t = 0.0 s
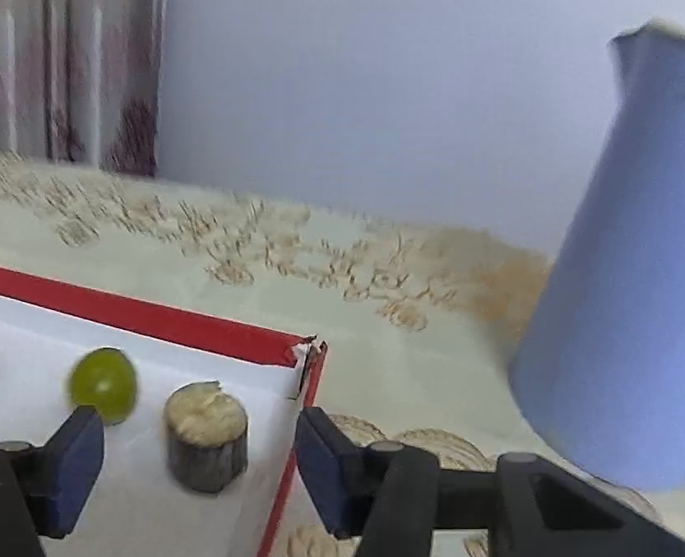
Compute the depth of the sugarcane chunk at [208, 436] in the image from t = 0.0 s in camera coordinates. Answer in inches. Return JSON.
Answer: {"answer_in": 9.2}
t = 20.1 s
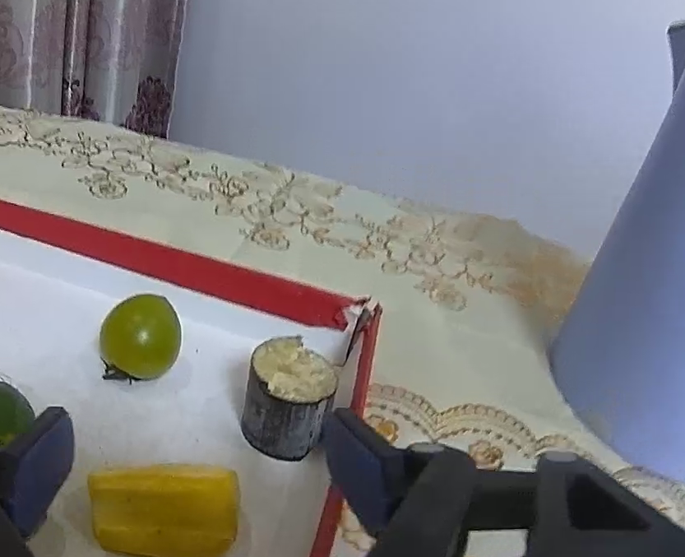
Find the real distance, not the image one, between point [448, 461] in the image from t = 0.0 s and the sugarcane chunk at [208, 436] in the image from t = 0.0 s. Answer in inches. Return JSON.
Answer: {"answer_in": 5.0}
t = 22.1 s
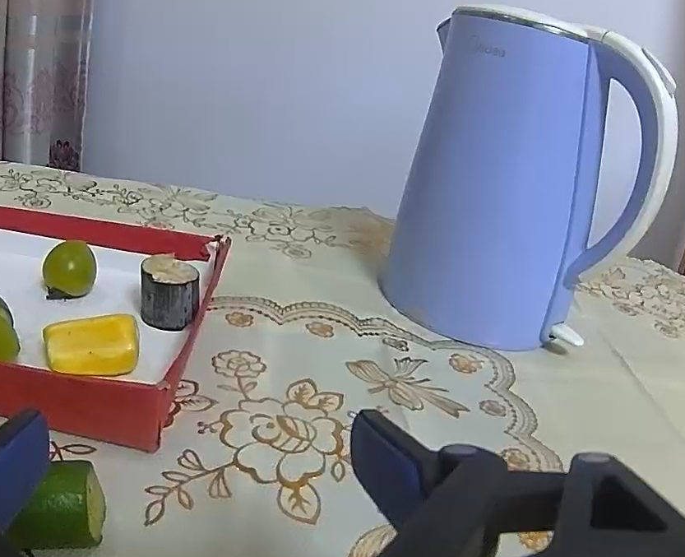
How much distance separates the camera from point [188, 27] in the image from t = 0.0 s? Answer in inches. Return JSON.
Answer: {"answer_in": 45.3}
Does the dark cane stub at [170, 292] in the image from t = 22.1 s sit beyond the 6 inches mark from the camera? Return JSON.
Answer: {"answer": true}
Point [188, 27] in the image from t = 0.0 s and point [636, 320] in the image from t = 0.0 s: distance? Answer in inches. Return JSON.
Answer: {"answer_in": 43.7}
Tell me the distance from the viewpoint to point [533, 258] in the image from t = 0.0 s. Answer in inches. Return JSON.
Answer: {"answer_in": 21.1}
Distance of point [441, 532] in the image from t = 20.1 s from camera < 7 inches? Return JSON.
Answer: {"answer": true}
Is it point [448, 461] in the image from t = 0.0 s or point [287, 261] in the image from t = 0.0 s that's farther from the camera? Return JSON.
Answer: {"answer": "point [287, 261] in the image from t = 0.0 s"}
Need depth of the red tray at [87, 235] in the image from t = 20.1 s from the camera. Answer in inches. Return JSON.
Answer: {"answer_in": 11.3}
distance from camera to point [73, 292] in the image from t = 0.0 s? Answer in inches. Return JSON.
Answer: {"answer_in": 12.0}
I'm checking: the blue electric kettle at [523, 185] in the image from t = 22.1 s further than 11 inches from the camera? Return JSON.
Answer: {"answer": true}
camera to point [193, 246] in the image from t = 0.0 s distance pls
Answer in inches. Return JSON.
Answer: {"answer_in": 17.1}
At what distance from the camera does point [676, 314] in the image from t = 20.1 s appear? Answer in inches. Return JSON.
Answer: {"answer_in": 11.0}
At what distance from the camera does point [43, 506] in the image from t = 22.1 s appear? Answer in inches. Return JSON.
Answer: {"answer_in": 7.1}
